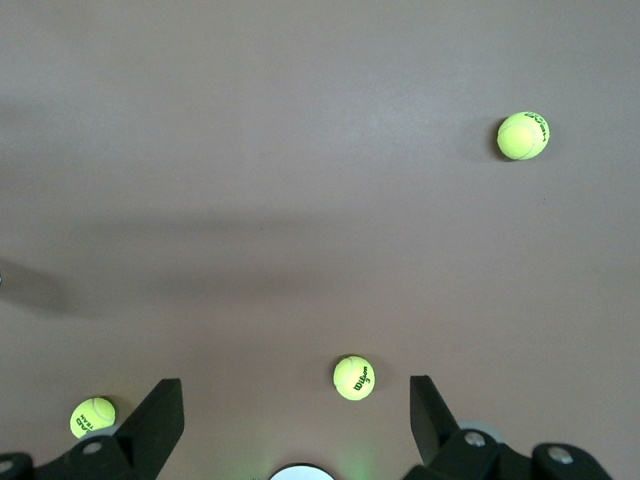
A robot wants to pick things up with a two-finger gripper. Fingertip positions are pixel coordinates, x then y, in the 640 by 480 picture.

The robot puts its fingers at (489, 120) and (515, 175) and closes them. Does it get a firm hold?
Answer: No

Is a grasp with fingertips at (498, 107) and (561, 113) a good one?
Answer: No

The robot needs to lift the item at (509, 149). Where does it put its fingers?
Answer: [[519, 105], [520, 165]]

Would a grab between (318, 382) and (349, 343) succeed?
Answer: No

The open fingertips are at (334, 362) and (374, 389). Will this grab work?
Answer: Yes

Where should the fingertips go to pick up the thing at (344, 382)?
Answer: [[328, 377], [379, 374]]

